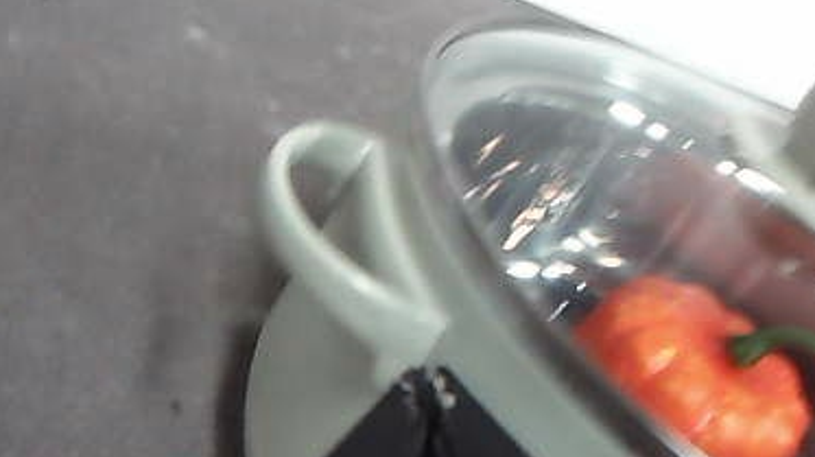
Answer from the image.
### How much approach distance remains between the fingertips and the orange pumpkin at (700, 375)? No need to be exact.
about 15cm

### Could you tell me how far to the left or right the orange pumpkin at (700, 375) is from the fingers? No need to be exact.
8cm right

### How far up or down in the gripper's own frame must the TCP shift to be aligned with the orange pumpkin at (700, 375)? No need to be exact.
8cm down

